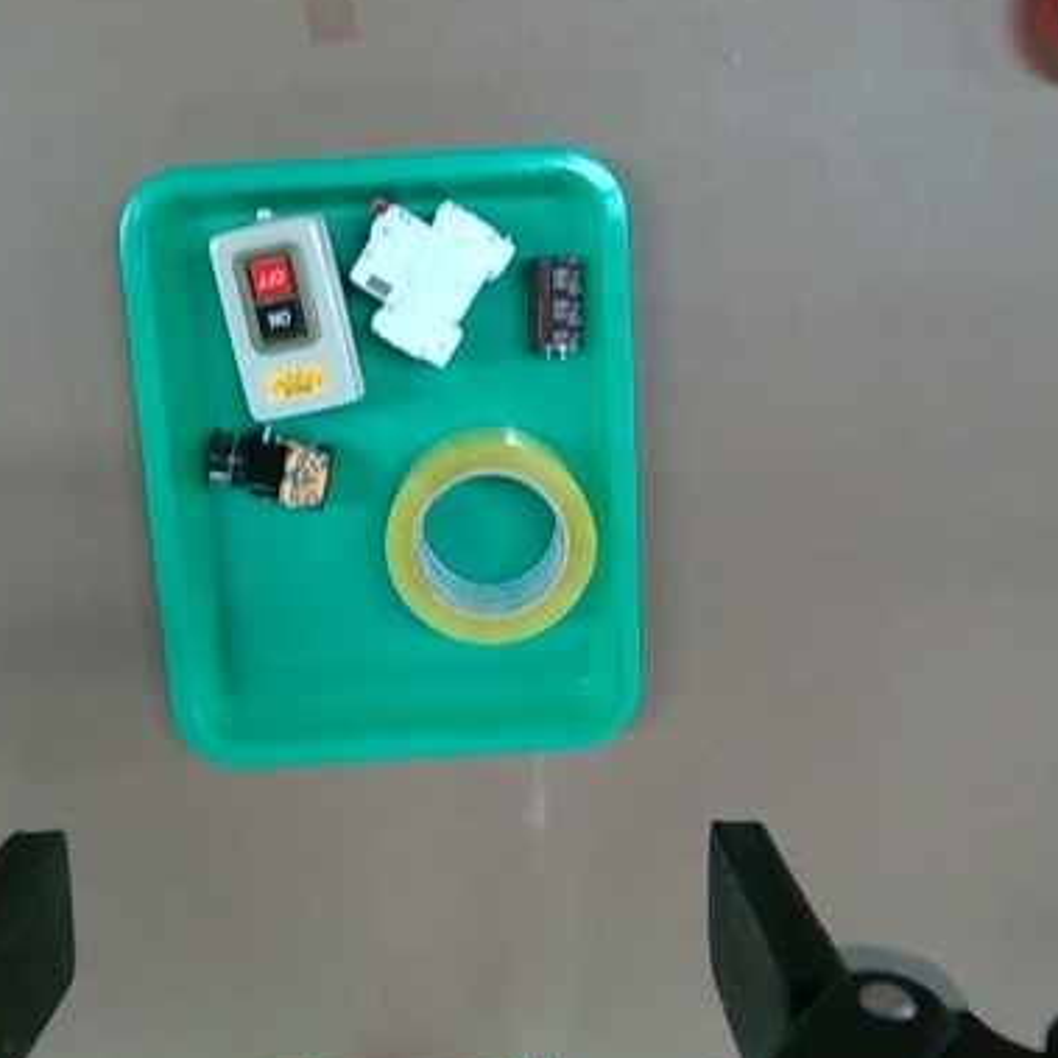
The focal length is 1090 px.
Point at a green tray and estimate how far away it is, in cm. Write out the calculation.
Pixel: (191, 651)
Edges: (370, 158), (404, 757)
Size in pixels = sqrt((404 - 370)^2 + (757 - 158)^2) = 600 px
Actual size ≈ 33.4 cm
Distance = focal length * actual size / size in pixels = 1090 * 33.4 / 600 = 60.7 cm
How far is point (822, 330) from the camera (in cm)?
60.2
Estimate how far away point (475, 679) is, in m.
0.641
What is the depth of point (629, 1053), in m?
0.693
